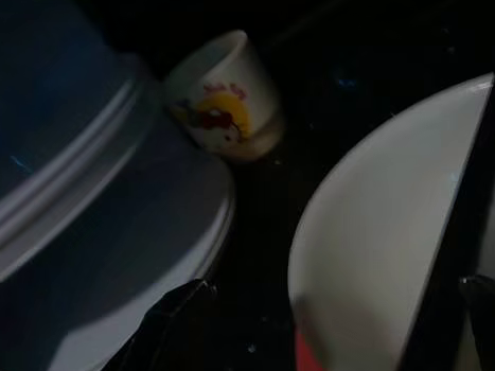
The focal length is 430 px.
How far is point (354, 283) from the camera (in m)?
0.17
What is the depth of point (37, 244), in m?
0.21
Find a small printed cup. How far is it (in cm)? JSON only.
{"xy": [222, 93], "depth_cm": 31.3}
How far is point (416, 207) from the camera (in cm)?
20.2
